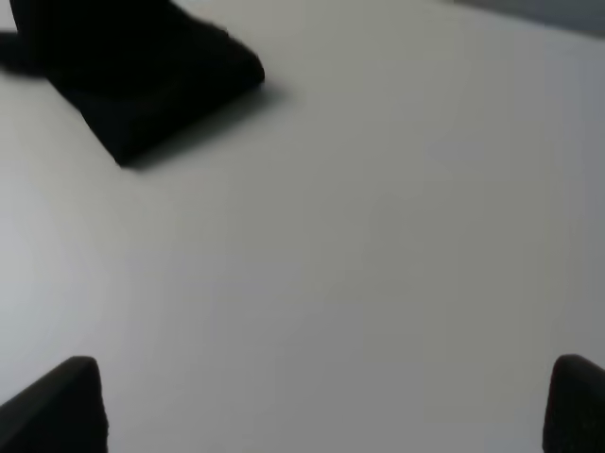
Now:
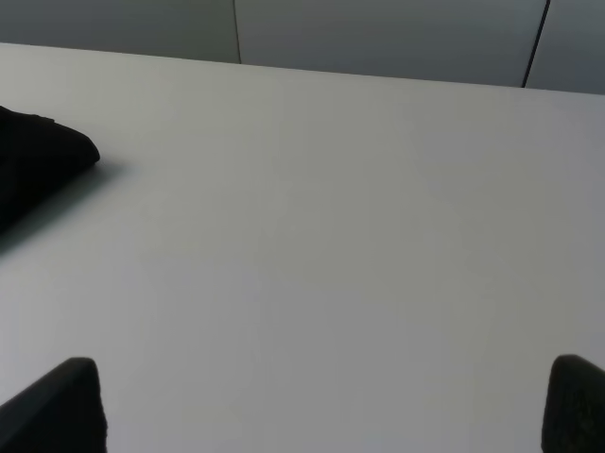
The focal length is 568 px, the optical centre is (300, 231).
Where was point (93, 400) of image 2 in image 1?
on the gripper
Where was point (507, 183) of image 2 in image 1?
out of view
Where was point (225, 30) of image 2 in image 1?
out of view
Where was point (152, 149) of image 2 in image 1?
[316, 78]
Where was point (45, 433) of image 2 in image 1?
on the gripper
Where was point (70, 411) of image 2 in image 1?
on the gripper
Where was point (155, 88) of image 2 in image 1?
[331, 11]
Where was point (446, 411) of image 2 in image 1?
hidden
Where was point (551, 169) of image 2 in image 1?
out of view
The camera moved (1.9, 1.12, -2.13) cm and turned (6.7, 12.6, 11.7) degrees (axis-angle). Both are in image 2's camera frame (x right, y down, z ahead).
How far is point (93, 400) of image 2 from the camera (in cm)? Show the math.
In image 1: it moves with the camera, so can't triangulate
Depth by eye ~ 11.5 cm
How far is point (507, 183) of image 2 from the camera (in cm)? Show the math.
In image 1: out of view, so can't triangulate
Depth by eye ~ 50.8 cm
